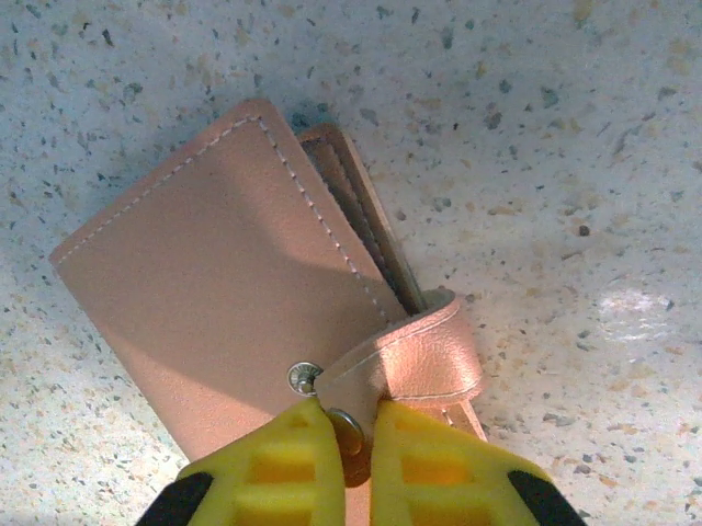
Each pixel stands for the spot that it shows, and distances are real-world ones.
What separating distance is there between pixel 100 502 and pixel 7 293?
0.09 meters

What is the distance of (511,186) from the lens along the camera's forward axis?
8.2cm

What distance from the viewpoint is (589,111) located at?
7.4 centimetres

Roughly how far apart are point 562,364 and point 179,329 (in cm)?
8.3

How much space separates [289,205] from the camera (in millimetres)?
78

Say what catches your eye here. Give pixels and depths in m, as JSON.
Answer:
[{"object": "metal stud", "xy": [304, 378], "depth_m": 0.091}]

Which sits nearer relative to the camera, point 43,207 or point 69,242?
point 69,242

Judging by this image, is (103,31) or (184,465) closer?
(103,31)

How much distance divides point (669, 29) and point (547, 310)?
52 mm

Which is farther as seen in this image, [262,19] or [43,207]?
[43,207]

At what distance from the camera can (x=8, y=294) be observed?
0.14 meters

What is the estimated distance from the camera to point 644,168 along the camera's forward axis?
0.07 m

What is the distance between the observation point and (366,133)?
8.6 centimetres

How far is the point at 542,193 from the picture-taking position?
0.08 m

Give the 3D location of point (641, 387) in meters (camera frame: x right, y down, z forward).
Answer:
(0.060, 0.025, 0.088)

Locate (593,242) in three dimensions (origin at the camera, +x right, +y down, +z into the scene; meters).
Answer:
(0.046, -0.005, 0.082)

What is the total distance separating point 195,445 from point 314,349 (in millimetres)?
46

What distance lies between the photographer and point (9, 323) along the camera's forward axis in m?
0.14
